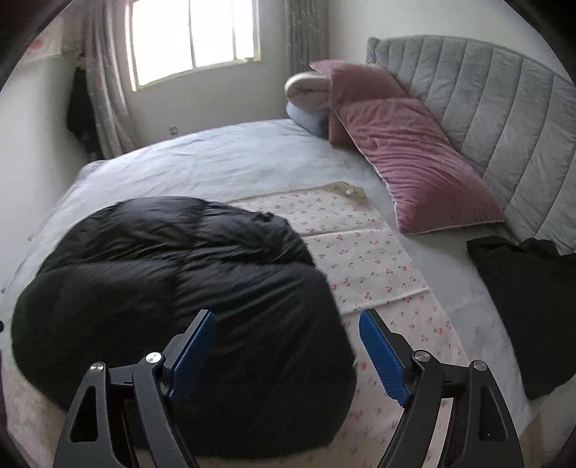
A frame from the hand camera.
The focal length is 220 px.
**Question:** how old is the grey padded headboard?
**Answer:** I can't tell its age from a photo.

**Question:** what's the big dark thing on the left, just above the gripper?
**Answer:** It's a shiny black puffy item, like a folded padded jacket or vest.

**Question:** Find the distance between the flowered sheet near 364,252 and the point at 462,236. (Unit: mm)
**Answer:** approximately 349 millimeters

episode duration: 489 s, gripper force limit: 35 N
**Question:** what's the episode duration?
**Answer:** The episode duration is 489 s.

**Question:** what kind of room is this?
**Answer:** It looks like a bedroom.

